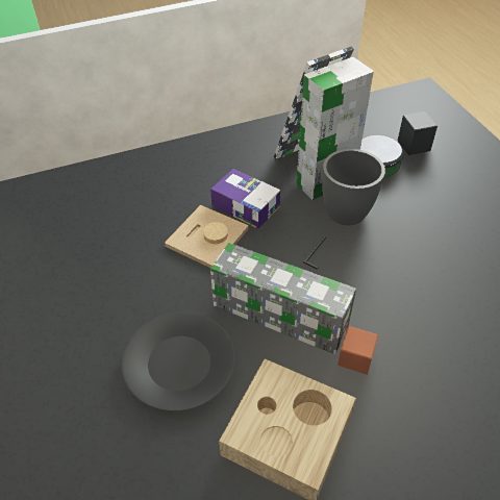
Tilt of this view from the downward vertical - 42°
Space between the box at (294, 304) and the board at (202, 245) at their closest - 3.4 cm
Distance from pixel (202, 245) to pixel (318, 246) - 18.6 cm
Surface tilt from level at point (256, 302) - 90°
